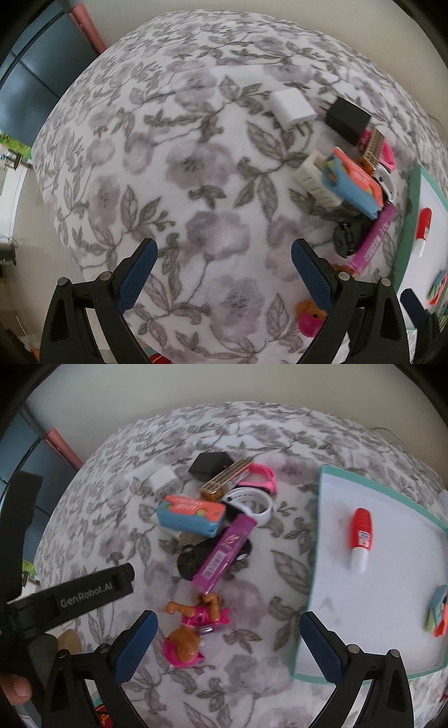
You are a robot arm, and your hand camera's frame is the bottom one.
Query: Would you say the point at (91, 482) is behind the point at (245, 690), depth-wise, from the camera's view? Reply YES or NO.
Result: YES
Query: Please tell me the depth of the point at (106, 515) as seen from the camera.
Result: Roughly 25.7 centimetres
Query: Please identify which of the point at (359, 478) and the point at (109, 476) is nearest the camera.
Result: The point at (359, 478)
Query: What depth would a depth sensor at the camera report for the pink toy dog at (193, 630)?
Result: Roughly 14.2 centimetres
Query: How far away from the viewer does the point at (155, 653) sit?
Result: Roughly 16.3 centimetres
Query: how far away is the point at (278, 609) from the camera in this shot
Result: Roughly 15.6 centimetres
